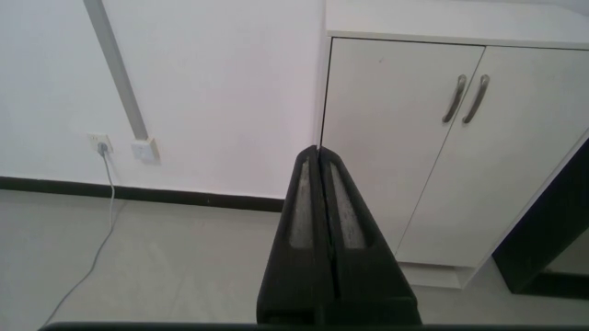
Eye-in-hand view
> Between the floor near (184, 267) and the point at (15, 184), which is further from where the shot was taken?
The point at (15, 184)
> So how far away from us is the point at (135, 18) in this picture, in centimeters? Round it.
Roughly 74 centimeters
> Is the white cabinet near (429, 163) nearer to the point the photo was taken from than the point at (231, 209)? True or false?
True
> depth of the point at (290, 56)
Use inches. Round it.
Roughly 30 inches
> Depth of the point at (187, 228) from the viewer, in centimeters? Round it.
Roughly 109 centimeters
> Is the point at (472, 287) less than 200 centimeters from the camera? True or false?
True
